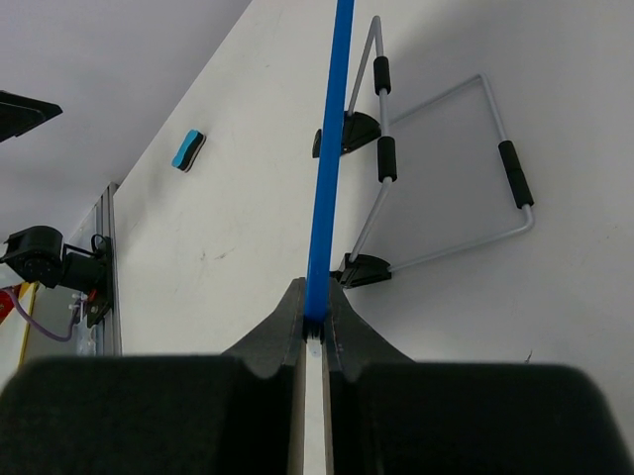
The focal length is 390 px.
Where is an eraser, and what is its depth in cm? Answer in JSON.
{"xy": [194, 139], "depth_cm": 64.0}
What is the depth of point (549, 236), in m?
0.243
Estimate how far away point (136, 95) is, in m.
0.841
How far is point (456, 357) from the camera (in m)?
0.253
